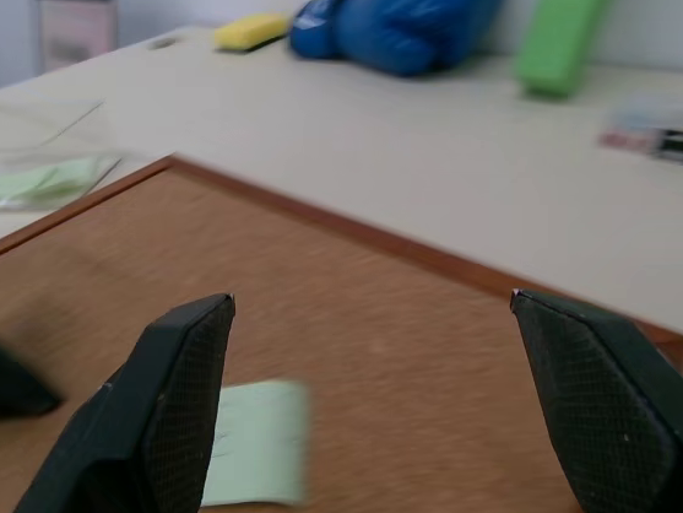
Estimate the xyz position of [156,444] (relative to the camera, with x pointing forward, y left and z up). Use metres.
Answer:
(0.060, 0.023, -0.024)

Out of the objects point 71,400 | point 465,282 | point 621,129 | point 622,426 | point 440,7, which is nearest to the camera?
point 622,426

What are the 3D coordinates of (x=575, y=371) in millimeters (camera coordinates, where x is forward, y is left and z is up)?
(79, -38, -19)

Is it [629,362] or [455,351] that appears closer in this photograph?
[629,362]

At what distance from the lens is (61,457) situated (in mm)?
56

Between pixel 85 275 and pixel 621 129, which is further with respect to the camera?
pixel 621 129

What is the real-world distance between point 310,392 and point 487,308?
0.10m

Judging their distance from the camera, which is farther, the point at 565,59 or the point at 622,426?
the point at 565,59

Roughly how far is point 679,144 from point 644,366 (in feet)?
1.25

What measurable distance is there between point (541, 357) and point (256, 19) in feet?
2.59

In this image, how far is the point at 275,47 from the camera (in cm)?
73.9

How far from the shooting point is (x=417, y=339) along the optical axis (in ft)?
0.76

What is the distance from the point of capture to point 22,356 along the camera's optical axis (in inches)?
9.71

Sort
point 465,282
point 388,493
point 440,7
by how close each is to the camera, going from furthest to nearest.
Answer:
1. point 440,7
2. point 465,282
3. point 388,493

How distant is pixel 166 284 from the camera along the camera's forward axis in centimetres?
28.4

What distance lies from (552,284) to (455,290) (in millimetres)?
56

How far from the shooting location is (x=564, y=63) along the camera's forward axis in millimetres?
458

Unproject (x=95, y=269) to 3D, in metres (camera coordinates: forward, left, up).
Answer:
(0.303, 0.158, -0.008)

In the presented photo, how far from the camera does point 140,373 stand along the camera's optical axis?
6.7cm

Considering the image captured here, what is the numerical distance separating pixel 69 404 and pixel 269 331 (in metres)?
0.10

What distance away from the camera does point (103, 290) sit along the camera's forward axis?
0.28m

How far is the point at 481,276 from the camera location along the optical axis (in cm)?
26.4
